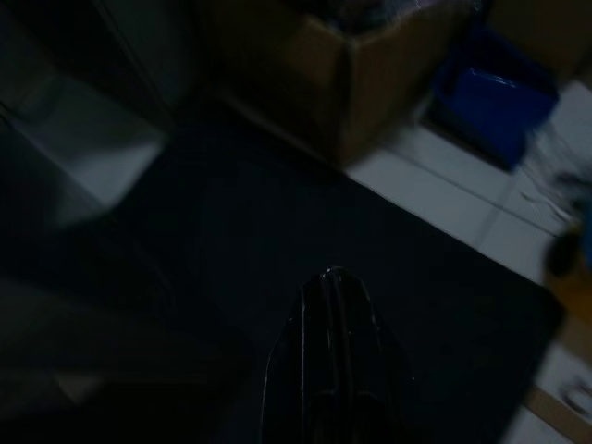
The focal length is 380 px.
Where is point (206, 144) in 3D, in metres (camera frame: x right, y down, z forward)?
(-0.226, -0.183, 0.921)

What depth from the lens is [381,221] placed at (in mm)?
821

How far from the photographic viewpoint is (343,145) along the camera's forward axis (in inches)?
30.67

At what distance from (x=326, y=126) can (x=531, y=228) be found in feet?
1.587

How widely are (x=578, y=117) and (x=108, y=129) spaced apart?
112.8 cm

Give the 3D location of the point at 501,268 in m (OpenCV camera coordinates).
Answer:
(0.419, 0.103, 0.758)

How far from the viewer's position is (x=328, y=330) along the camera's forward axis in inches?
3.07

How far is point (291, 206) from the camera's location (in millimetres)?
850

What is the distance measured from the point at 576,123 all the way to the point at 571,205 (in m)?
0.214

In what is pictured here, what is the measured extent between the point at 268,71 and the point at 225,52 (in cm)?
13.7

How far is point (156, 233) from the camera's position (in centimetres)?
85.0

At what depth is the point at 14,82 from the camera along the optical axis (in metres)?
0.807

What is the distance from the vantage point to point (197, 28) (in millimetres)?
824

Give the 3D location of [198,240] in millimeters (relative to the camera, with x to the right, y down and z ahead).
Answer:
(-224, 51, 838)

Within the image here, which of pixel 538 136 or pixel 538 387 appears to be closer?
pixel 538 387

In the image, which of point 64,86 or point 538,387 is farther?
point 64,86

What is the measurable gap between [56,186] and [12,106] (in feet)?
0.939

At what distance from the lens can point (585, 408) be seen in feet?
2.095

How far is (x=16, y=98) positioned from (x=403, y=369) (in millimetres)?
1032

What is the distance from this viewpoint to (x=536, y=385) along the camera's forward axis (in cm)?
65.9
